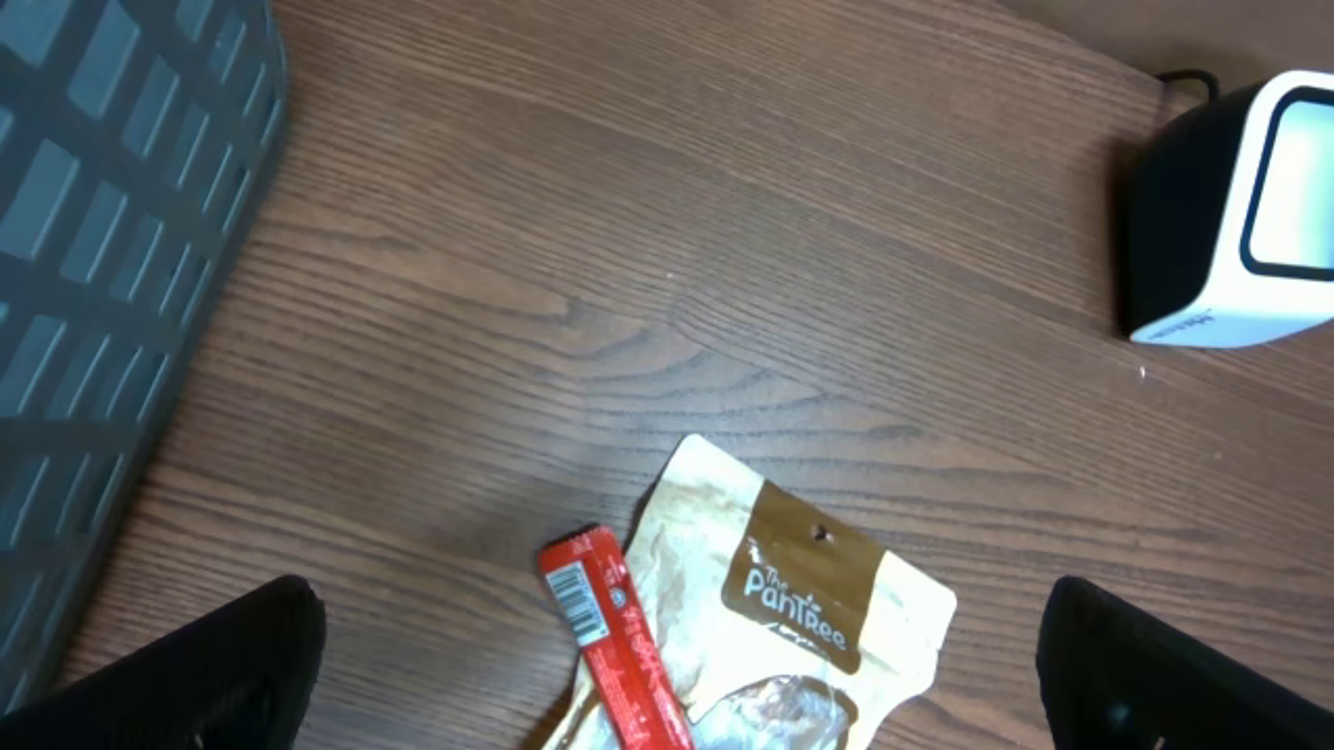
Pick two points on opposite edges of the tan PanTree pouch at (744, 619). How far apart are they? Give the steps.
True size ≈ 13.9 cm
Edges: (629, 550), (892, 707)
Apparent size = √((892 - 629)² + (707 - 550)²) = 306 px
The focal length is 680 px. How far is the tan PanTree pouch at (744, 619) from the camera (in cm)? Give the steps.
Distance = focal length × true size / apparent size = 680 × 13.9 / 306 = 30.9 cm
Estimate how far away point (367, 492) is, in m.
0.285
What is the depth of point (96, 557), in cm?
24.1
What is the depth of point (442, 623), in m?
0.285
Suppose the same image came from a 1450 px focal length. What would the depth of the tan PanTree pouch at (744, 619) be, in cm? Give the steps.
Distance = focal length × true size / apparent size = 1450 × 13.9 / 306 = 65.9 cm
